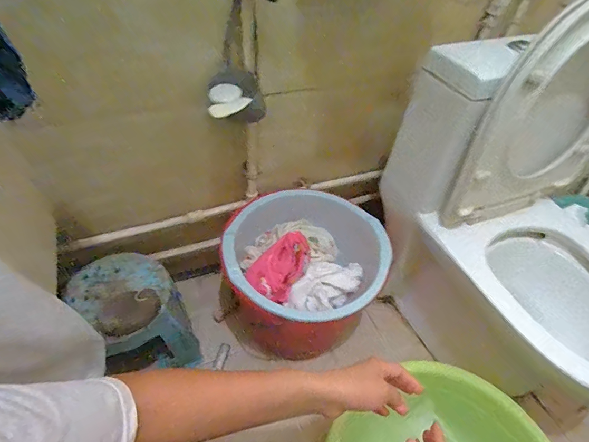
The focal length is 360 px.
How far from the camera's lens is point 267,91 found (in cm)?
78.7

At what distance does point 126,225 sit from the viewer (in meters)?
0.869

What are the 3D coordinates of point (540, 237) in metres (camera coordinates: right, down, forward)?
(0.591, 0.039, 0.875)

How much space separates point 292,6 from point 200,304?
0.850 m

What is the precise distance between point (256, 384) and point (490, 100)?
22.83 inches

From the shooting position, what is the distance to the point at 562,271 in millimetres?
830

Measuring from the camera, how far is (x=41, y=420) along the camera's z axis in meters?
0.270

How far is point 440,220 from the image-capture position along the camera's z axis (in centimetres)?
79.2

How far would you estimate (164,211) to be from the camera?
2.959 feet

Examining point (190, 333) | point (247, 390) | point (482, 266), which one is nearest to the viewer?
point (247, 390)

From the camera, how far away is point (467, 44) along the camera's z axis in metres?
0.712

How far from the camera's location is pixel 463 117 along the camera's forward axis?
68.5 cm

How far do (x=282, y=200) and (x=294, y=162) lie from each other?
12.3 centimetres

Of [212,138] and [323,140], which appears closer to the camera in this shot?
[212,138]

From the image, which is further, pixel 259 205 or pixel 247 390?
pixel 259 205

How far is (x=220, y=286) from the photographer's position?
1168mm

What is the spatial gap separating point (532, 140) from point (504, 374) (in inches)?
23.12

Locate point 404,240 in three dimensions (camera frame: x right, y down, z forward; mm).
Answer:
(291, 52, 963)

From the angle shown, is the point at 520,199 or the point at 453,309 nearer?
the point at 520,199

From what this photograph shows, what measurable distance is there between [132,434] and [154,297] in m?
0.446

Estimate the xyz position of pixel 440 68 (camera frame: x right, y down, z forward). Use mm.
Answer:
(264, -276, 658)

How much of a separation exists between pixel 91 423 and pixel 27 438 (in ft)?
0.203

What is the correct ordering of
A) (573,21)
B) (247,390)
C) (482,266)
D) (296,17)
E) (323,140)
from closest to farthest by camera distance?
(247,390) → (573,21) → (296,17) → (482,266) → (323,140)
